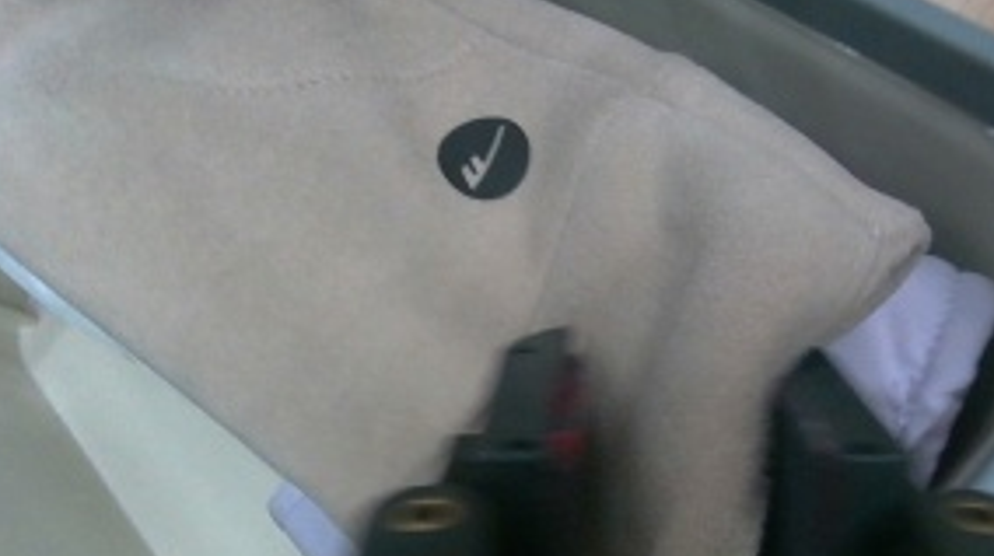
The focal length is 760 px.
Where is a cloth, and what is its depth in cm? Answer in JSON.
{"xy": [337, 169], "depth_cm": 11.9}
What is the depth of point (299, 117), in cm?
12.0
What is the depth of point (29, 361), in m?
0.243
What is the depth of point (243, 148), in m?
0.118
